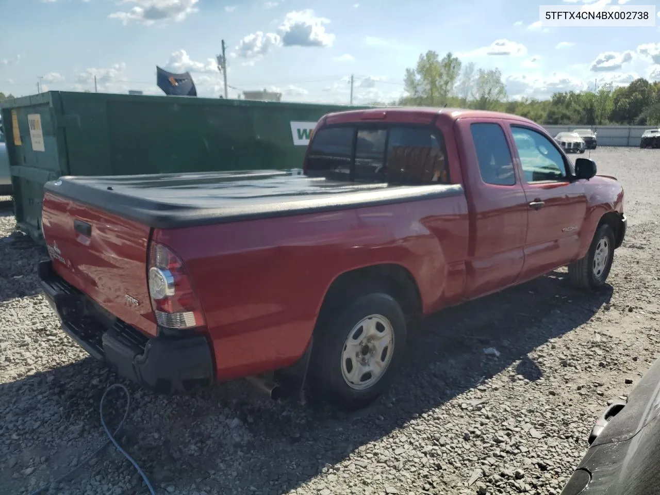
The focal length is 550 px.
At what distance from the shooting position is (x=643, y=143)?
4547cm

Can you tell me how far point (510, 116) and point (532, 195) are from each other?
716mm

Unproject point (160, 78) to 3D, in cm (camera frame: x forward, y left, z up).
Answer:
(1026, 319, 318)

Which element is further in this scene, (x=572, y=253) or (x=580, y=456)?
(x=572, y=253)

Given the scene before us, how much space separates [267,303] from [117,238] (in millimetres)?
833

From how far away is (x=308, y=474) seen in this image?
2.92 meters

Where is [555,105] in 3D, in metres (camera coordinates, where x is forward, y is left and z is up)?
(77.88, -32.13, 20.28)

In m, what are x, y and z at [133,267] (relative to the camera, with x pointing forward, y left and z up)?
(2.67, 0.96, -0.10)

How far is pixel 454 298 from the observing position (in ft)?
13.1

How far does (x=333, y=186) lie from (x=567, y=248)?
264cm

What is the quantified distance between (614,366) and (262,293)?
9.93 ft

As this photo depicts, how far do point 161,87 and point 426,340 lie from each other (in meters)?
7.87

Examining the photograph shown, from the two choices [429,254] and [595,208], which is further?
[595,208]

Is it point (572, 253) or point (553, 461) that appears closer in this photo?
point (553, 461)

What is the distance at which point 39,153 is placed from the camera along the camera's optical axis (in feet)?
22.5

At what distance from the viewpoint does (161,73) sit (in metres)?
10.2

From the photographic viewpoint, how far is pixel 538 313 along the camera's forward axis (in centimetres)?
534

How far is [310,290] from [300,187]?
3.58 ft

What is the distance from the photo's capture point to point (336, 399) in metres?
3.35

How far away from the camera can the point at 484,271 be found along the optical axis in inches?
163

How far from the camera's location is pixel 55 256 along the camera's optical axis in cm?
370

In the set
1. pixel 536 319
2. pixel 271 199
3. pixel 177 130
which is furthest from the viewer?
pixel 177 130

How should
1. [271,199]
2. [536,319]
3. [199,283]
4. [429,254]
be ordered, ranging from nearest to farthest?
[199,283] → [271,199] → [429,254] → [536,319]
